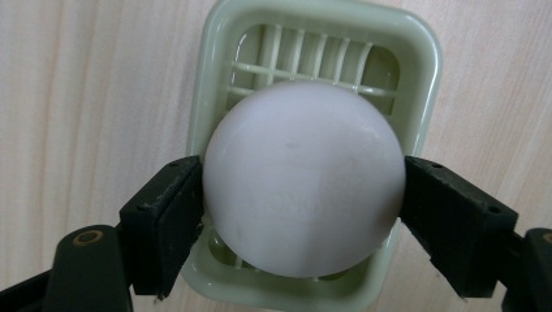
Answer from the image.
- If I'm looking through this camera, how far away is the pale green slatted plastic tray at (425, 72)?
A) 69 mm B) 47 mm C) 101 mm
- C)
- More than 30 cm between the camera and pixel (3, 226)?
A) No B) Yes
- A)
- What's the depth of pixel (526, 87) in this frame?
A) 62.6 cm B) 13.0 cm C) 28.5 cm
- B)
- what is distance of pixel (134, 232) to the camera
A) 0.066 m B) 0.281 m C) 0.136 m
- A)
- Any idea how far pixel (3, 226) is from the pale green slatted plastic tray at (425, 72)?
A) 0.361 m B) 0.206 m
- B)
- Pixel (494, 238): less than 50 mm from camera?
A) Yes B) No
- B)
